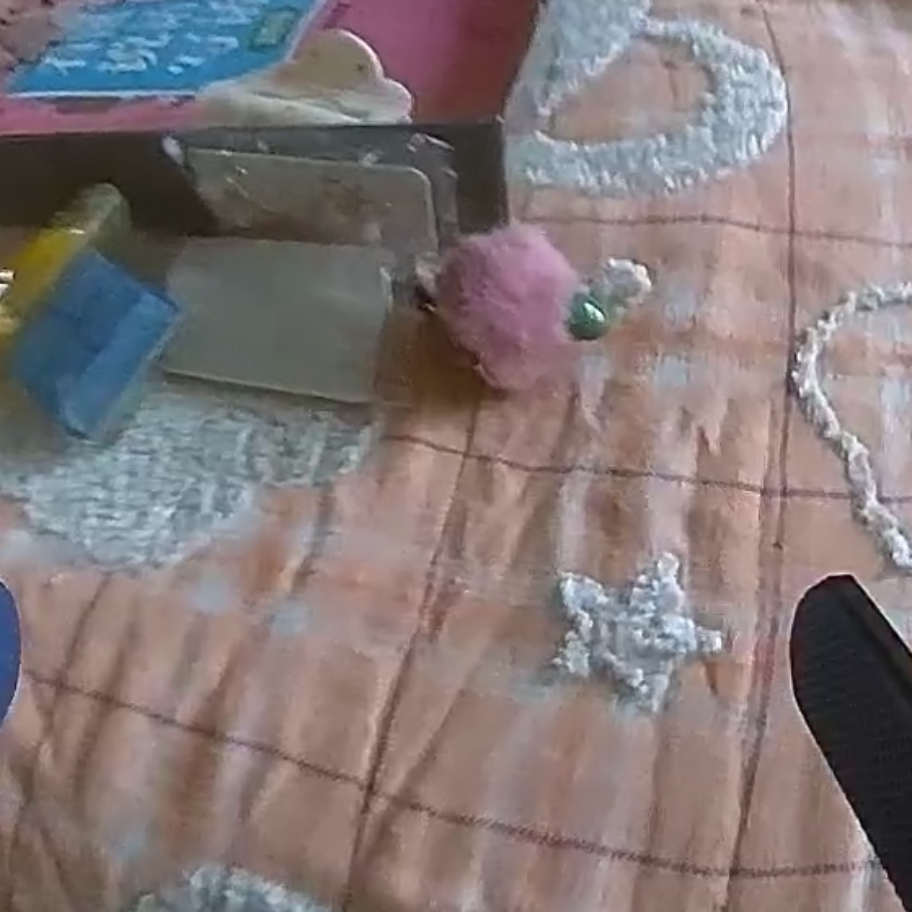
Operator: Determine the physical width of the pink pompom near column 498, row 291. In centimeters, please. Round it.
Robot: 3
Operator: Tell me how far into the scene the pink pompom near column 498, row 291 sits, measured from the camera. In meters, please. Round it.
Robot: 0.23
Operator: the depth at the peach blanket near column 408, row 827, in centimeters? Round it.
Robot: 18
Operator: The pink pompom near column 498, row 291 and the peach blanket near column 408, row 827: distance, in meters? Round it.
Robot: 0.12
